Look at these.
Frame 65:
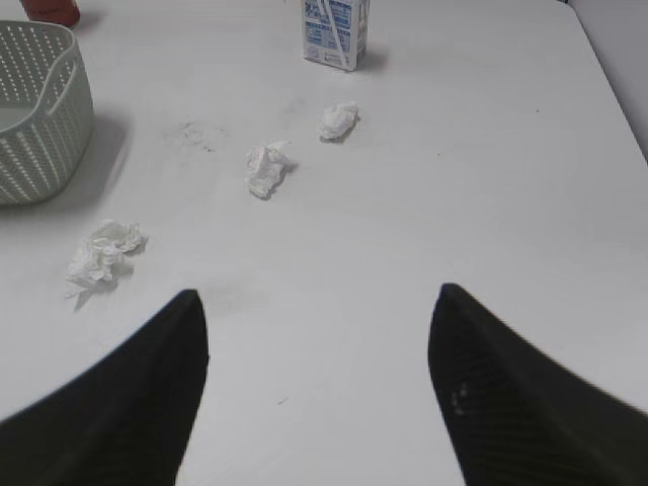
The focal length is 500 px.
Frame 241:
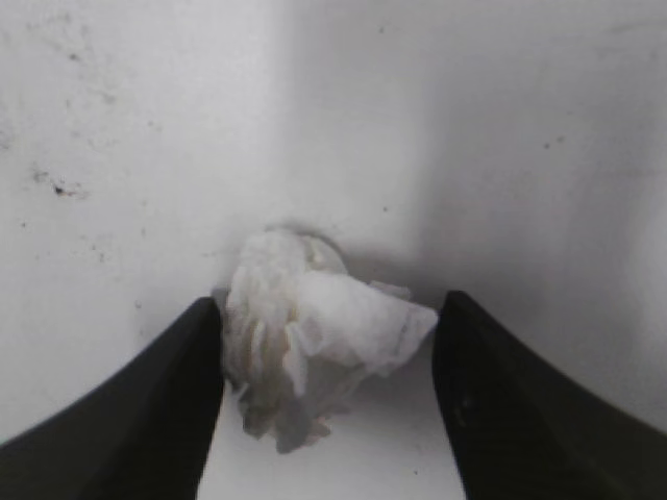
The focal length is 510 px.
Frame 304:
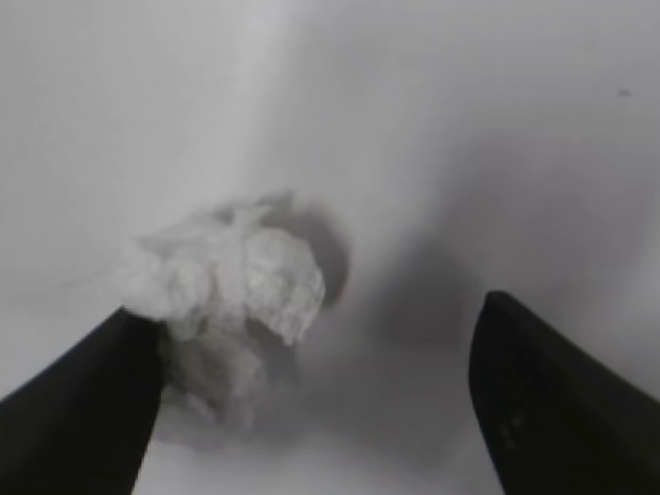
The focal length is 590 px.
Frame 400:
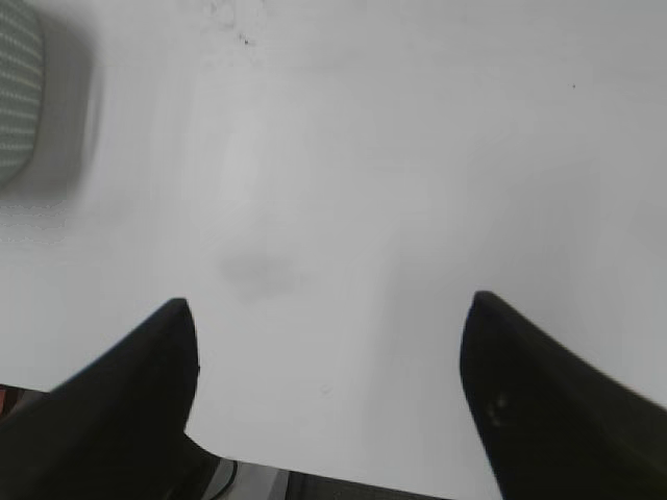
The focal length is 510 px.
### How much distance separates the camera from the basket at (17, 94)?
About 13.0 inches

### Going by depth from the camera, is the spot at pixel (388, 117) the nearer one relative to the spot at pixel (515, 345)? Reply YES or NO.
NO

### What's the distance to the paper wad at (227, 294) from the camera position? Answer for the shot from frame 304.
About 4.6 inches

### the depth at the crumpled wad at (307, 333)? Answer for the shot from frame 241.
About 4.2 inches

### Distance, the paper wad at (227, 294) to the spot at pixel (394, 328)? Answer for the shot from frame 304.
About 1.6 inches

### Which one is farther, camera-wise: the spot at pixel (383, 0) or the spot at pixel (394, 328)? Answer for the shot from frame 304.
The spot at pixel (394, 328)

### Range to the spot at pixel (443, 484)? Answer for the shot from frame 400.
About 14.4 inches

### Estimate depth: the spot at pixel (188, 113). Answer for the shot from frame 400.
About 14.1 inches

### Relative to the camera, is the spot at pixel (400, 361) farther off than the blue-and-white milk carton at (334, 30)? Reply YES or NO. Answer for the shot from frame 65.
NO

